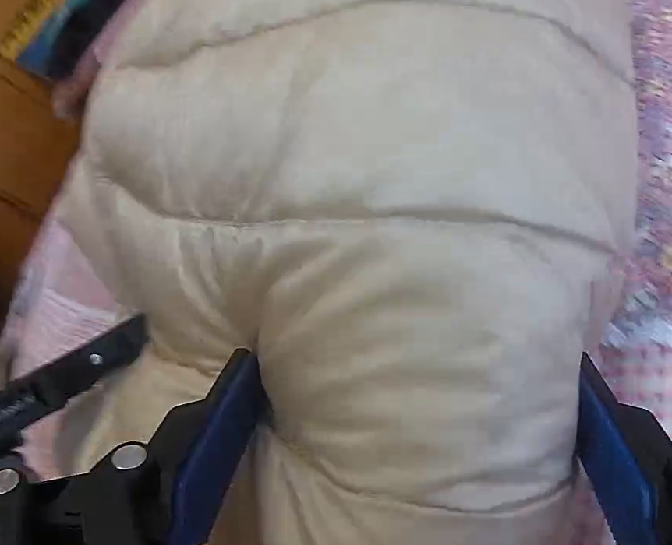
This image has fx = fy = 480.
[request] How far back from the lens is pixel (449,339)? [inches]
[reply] 3.7 inches
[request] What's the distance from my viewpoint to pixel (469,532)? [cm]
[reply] 8.8 centimetres
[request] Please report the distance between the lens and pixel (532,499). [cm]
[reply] 8.8 centimetres
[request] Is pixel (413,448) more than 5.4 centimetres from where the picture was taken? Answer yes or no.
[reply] yes
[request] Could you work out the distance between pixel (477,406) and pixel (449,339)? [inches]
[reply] 0.6 inches
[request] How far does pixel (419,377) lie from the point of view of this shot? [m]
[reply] 0.096 metres
